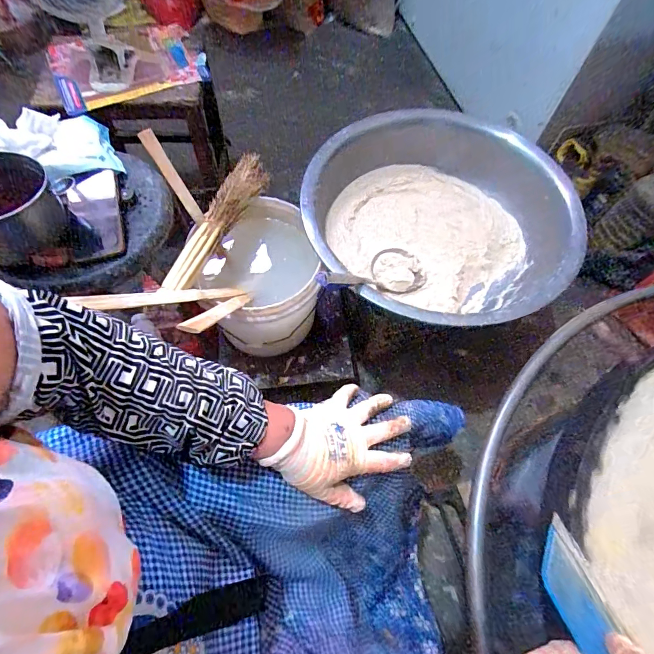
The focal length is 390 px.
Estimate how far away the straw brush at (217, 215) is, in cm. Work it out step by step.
Edges: (261, 160), (166, 289)
Real span across the line of sight ~ 28.8 cm
Span in the image = sqrt((261 - 166)**2 + (289 - 160)**2) = 160 px
Depth = focal length * real span / span in the image = 390 * 28.8 / 160 = 70.2 cm
